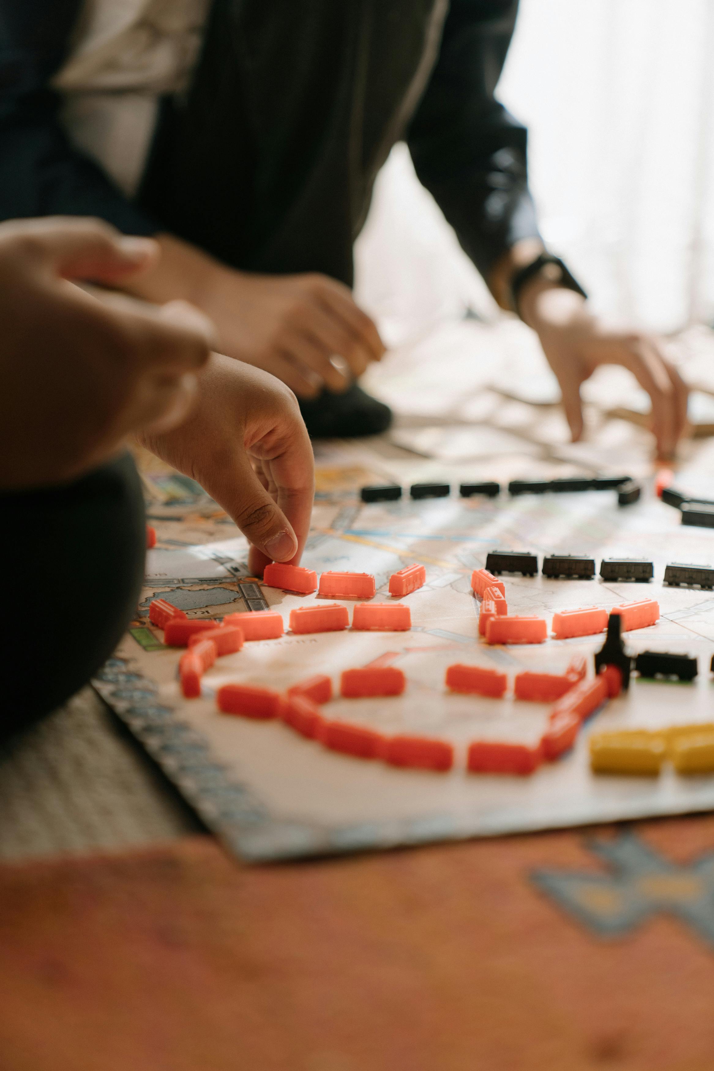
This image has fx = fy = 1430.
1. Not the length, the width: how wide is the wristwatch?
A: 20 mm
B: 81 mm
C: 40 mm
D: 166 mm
C
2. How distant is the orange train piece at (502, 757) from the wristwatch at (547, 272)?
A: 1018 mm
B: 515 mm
B
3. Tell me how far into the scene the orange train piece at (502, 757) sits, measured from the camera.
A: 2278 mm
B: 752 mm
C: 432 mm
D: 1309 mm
C
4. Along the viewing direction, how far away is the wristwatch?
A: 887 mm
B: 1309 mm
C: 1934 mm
A
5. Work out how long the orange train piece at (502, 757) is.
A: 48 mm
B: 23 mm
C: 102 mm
B
